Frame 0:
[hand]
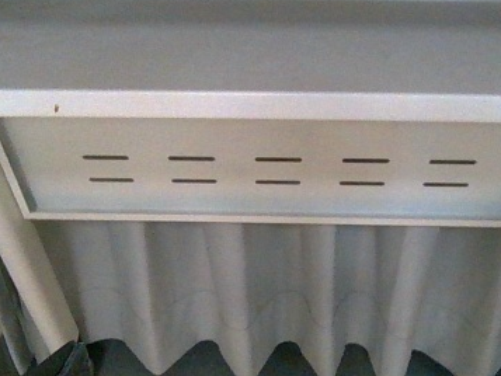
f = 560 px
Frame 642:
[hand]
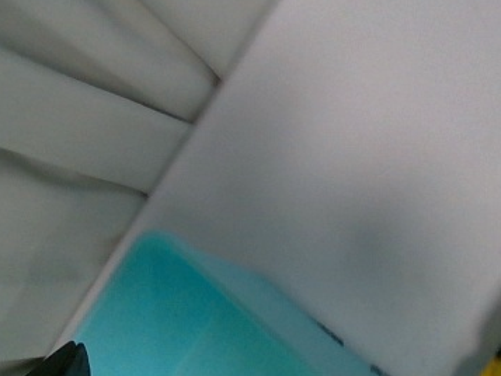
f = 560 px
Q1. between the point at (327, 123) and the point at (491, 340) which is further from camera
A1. point at (327, 123)

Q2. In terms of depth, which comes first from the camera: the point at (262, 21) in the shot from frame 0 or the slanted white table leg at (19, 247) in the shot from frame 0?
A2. point at (262, 21) in the shot from frame 0

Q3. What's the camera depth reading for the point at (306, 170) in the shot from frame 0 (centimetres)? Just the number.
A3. 55.5

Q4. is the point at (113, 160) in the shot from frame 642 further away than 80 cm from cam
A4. nope

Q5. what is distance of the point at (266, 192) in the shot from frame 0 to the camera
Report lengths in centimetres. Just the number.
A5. 57.8

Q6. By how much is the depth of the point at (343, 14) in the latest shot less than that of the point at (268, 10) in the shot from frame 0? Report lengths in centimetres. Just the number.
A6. 18.1

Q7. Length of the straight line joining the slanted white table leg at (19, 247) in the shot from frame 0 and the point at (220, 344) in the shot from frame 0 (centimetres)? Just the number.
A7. 31.9

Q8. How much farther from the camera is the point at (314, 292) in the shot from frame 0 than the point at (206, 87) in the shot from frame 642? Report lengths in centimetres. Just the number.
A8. 34.6

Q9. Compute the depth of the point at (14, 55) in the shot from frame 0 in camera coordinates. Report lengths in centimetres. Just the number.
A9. 43.6

